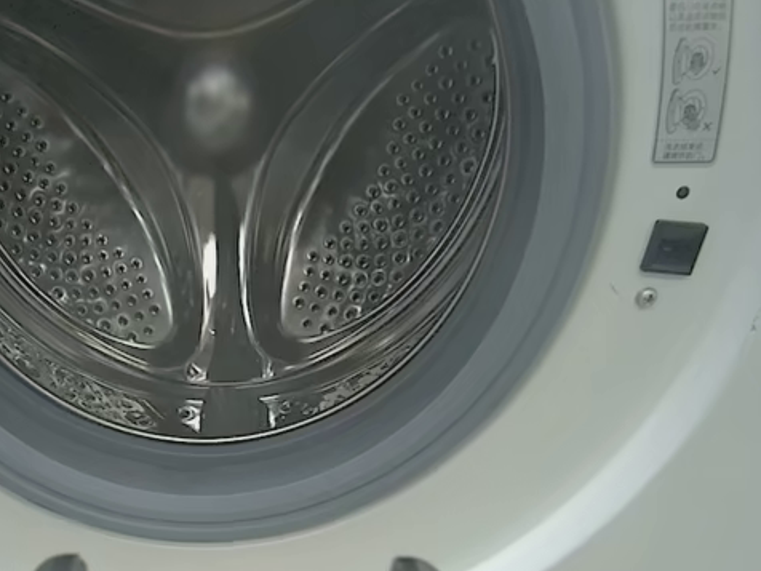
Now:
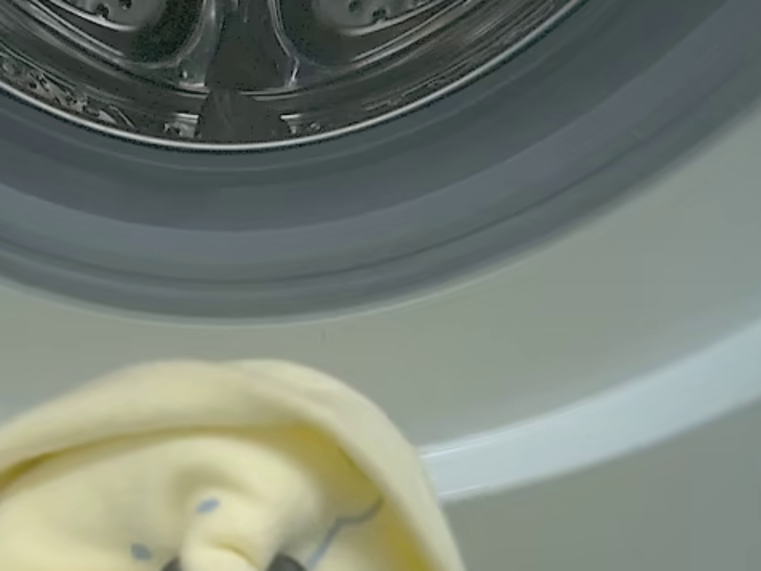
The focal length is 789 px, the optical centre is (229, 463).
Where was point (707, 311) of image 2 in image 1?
[505, 521]
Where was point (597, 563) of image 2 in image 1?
out of view
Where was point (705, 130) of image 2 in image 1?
[469, 427]
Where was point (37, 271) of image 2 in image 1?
[109, 521]
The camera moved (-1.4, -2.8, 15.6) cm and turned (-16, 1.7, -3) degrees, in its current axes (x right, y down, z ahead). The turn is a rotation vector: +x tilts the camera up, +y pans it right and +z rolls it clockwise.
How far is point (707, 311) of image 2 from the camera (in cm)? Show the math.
Match in image 1: (505, 521)
Lens distortion: small
Without the rotation = (505, 521) rotated by (16, -1.7, 3) degrees = (485, 313)
Shift in x = 485 - 707 = -222 px
Pixels from centre = 485 - 229 = 256 px
Depth = (focal length * move right - pixels from centre * move ahead) / shift = (789 * (-1.4) - 256 * 15.6) / (-222) = (-1104.6 - 3993.6) / (-222) = -5098.2 / (-222) = 23.0 cm
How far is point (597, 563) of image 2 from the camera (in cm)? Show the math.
Match in image 1: out of view, so can't triangulate
Depth: about 29.4 cm
